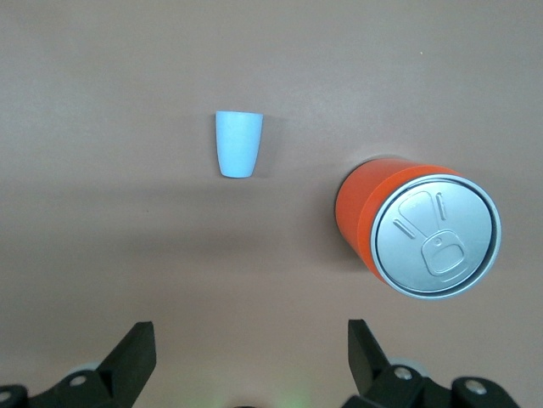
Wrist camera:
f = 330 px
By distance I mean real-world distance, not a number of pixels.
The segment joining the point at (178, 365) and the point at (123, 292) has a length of one hundred ninety-one millimetres.
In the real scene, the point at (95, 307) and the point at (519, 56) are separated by nine hundred eleven millimetres, point to point.
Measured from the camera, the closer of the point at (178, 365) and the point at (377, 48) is the point at (377, 48).
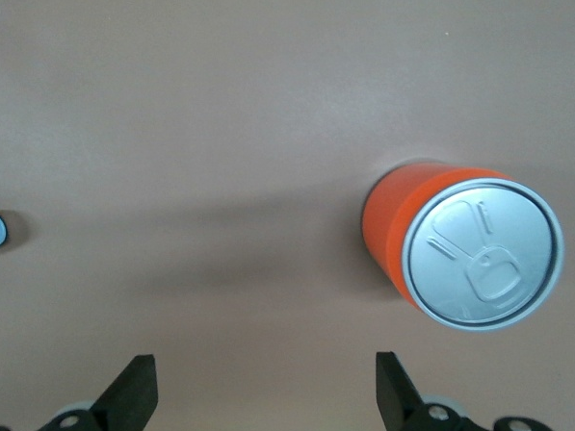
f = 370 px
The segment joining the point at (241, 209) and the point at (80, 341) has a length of three hundred sixty-five millimetres.
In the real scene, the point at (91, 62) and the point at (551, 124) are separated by six hundred ninety-three millimetres, point to point.
